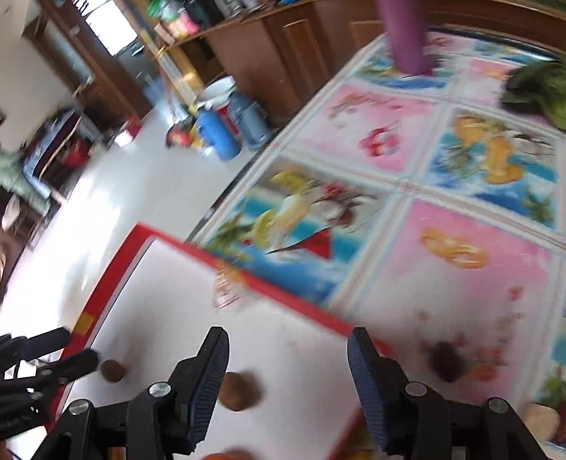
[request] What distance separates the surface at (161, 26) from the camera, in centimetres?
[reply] 137.9 cm.
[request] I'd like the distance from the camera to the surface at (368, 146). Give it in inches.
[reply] 10.8 in.
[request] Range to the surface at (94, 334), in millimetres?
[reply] 249 mm.
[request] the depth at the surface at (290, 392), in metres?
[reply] 0.161 m.
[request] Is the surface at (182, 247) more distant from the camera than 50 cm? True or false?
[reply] False.
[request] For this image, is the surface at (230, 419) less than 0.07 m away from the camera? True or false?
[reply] False.
